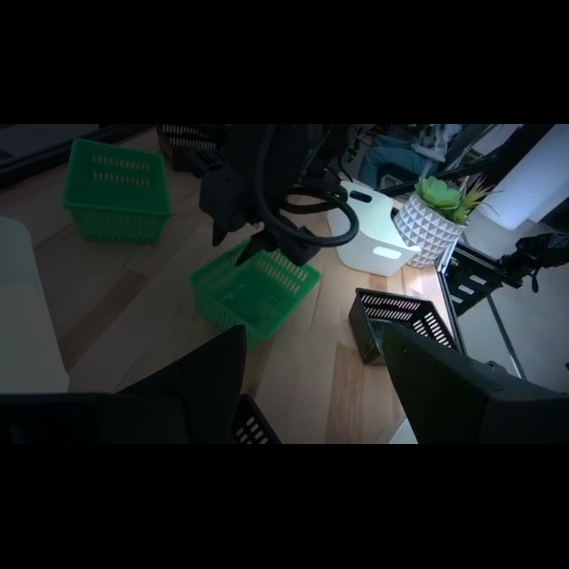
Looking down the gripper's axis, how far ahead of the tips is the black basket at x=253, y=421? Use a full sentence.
Along where the gripper points, the separation between its tips and the black basket at x=253, y=421 is 4.2 in.
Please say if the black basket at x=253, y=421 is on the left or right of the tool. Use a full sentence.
The black basket at x=253, y=421 is positioned to the gripper's left.
